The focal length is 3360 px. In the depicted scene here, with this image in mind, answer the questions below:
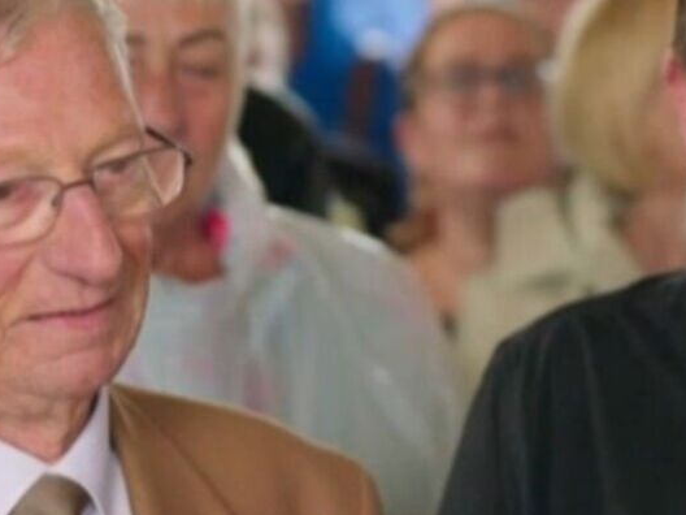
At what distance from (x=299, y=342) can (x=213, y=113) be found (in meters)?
0.37

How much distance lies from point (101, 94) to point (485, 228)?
3.25 m

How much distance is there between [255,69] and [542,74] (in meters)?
1.05

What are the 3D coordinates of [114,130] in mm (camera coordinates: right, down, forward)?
(-213, -118, 3138)

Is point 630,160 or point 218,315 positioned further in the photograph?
point 630,160

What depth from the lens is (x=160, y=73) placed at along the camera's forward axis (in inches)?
182

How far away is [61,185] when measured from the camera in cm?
311

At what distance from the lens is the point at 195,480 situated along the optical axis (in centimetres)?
341

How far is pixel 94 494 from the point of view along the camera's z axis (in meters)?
3.28

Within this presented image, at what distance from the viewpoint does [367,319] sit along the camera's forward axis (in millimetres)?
4913

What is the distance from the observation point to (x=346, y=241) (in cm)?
500

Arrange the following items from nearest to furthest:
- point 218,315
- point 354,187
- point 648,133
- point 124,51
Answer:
point 124,51 → point 218,315 → point 648,133 → point 354,187

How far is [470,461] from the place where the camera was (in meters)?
3.76

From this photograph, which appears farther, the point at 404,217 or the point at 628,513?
the point at 404,217

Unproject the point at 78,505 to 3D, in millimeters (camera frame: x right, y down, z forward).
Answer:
(-256, 239, 3252)

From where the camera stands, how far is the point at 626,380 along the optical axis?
376 centimetres

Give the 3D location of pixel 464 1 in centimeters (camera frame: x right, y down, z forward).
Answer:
(24, -51, 669)

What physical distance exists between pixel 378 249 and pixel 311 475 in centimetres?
160

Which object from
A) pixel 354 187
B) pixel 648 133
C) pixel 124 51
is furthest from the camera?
pixel 354 187

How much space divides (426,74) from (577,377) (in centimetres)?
284

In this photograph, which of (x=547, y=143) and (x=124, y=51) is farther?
(x=547, y=143)

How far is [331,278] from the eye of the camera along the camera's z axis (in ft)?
16.1

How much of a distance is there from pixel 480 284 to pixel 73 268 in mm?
3017
